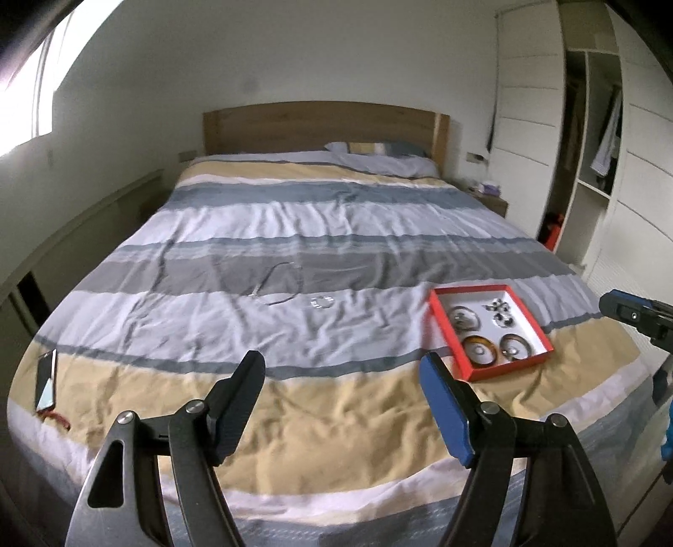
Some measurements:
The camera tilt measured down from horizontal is 34°.
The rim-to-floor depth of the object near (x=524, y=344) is 32 millimeters.
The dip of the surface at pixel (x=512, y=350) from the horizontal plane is 0°.
